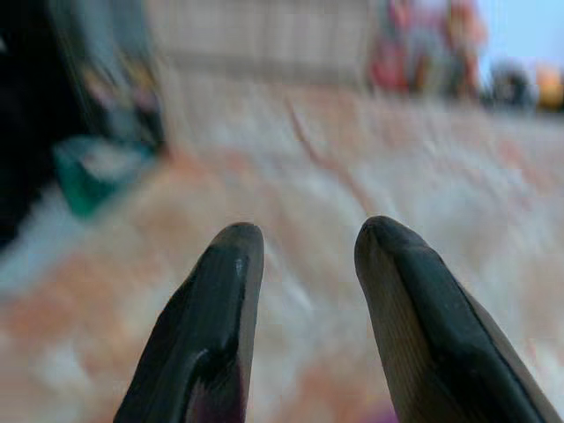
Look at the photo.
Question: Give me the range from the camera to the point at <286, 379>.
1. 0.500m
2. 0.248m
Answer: 2. 0.248m

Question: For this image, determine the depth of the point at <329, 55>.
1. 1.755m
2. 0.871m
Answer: 2. 0.871m

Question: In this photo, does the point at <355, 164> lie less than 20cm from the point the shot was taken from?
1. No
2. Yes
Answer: 1. No

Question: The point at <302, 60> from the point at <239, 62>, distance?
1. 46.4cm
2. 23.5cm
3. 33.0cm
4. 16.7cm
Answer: 4. 16.7cm

